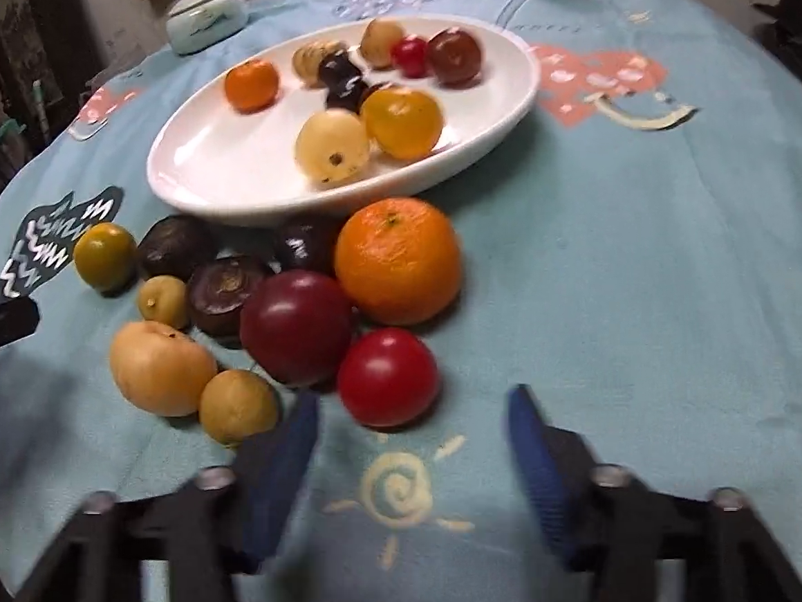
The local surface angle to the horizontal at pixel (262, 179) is 1°.
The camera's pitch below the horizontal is 52°.
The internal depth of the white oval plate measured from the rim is 3.0 centimetres.
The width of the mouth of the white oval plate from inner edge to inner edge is 24.7 centimetres.
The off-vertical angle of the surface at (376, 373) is 70°.
